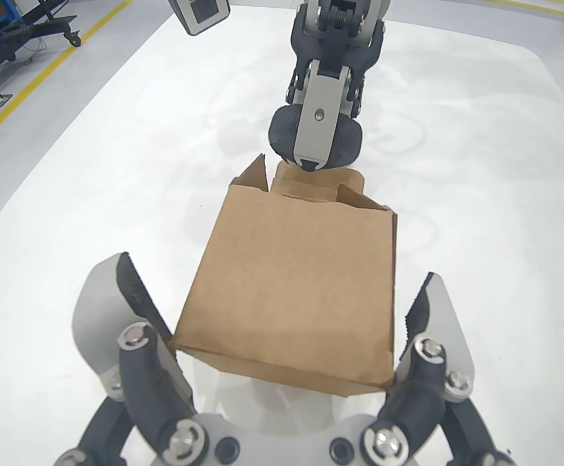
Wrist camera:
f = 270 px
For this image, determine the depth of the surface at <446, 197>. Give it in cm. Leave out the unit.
23.9

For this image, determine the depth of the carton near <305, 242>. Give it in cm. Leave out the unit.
11.3

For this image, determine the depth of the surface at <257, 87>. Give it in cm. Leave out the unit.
33.2

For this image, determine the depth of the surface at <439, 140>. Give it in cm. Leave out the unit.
28.3

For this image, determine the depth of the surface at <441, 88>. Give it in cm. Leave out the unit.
33.9

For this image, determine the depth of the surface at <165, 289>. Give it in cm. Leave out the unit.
19.0

